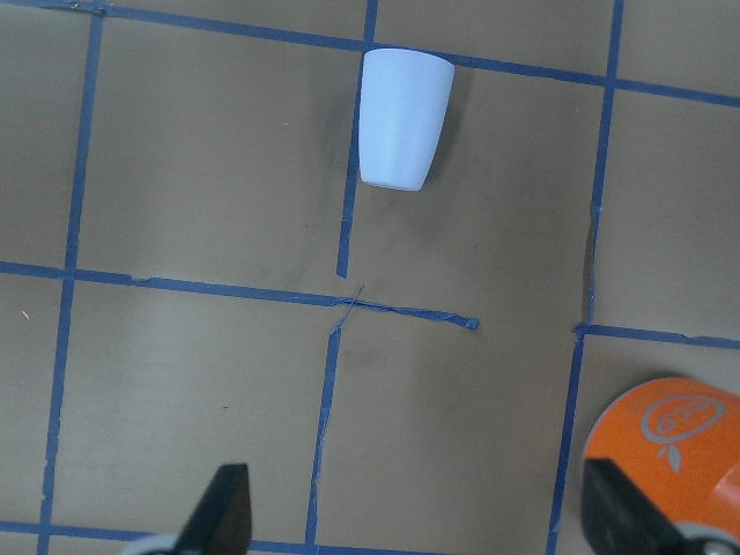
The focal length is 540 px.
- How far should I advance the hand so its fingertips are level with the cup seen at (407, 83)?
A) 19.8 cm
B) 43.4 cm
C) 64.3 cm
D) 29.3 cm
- D)
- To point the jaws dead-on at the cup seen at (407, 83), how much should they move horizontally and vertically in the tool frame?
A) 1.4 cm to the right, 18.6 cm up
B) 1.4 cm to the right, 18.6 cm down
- A)
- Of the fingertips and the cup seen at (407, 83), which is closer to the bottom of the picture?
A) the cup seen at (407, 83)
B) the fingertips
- B)
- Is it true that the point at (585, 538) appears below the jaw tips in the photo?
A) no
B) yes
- B)
